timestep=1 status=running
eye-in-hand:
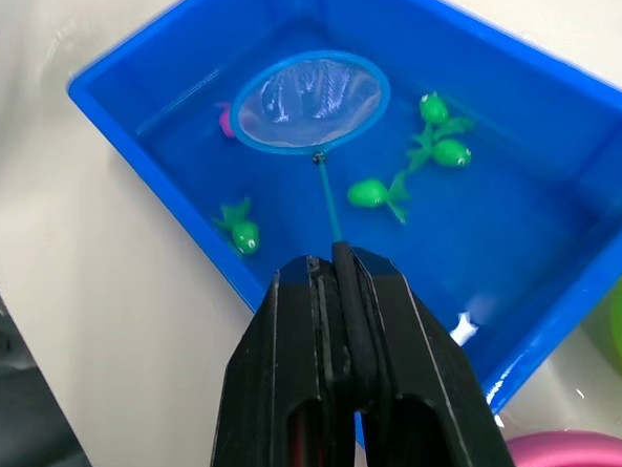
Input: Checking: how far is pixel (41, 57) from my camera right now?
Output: approximately 0.401 meters
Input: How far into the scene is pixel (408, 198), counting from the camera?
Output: approximately 0.243 meters
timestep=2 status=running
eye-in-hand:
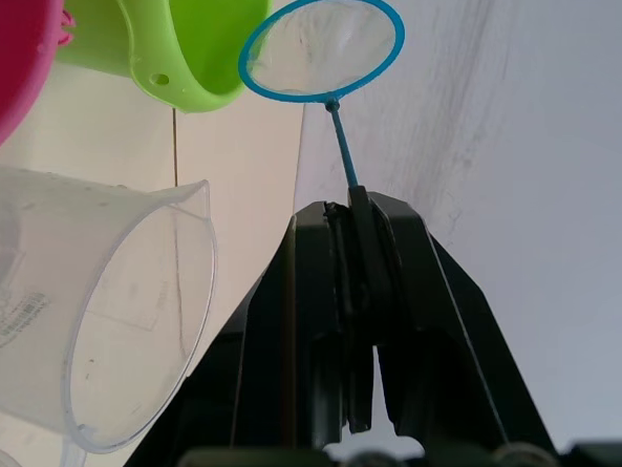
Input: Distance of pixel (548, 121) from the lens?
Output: approximately 0.556 meters
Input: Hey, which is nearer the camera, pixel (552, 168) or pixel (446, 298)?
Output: pixel (446, 298)
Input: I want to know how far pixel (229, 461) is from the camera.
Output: approximately 0.052 meters
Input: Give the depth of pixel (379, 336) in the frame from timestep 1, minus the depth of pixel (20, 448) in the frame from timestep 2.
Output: -0.143 meters
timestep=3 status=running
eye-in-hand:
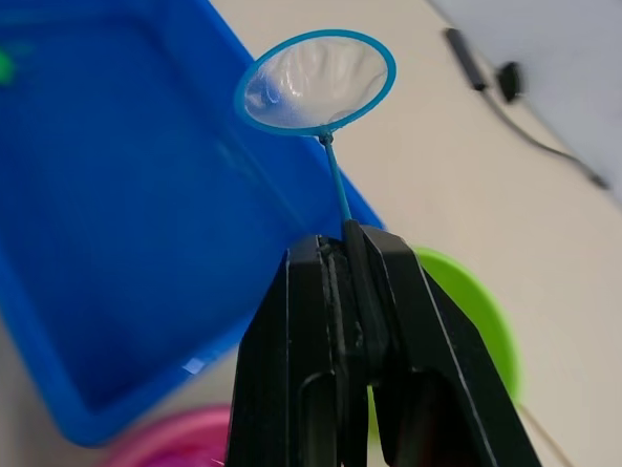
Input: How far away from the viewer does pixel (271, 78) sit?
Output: approximately 0.188 meters
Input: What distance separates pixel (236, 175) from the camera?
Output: approximately 0.299 meters
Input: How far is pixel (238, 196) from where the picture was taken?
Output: approximately 0.291 meters
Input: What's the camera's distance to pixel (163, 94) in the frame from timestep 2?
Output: approximately 0.169 meters
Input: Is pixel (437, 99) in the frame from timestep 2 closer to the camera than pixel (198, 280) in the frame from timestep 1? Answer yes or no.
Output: no
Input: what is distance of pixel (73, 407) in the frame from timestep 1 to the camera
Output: approximately 0.256 meters
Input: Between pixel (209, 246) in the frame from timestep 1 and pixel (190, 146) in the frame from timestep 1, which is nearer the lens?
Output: pixel (209, 246) in the frame from timestep 1
